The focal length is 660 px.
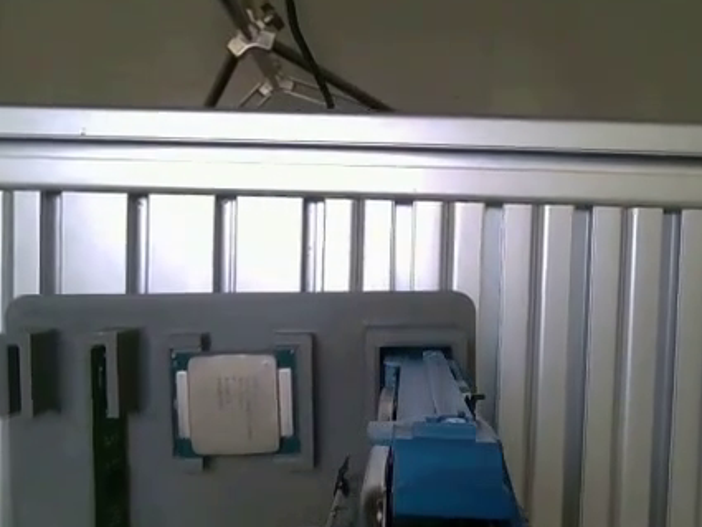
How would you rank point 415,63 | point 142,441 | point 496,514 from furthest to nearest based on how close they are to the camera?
point 415,63
point 142,441
point 496,514

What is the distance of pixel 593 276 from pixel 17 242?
0.26m

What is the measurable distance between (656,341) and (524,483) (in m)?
0.09

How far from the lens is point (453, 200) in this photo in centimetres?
29.5

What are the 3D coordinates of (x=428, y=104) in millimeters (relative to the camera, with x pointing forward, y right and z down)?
(1113, 131, -265)

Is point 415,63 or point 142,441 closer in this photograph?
point 142,441

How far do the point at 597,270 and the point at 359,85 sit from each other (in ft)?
2.91

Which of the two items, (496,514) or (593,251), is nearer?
(496,514)

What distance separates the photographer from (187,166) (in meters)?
0.30

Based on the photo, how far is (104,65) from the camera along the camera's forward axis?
1.14 metres

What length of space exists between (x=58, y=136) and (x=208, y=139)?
0.219ft

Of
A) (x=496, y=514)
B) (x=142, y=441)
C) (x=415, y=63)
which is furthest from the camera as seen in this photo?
(x=415, y=63)

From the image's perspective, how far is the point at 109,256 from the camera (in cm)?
29.7

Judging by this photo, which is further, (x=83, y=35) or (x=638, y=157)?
(x=83, y=35)

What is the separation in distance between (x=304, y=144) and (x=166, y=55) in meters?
0.94

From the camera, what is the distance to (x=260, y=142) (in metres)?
0.30

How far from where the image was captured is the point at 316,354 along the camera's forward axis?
0.929ft

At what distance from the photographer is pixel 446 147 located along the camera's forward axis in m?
0.29

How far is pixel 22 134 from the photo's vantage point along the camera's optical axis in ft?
0.97

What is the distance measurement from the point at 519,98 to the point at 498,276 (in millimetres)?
891

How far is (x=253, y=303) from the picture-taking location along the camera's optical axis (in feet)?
0.94

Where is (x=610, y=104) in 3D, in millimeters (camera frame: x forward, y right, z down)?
(1103, 437, -266)

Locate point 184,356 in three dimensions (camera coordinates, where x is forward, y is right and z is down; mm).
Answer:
(281, -71, 40)
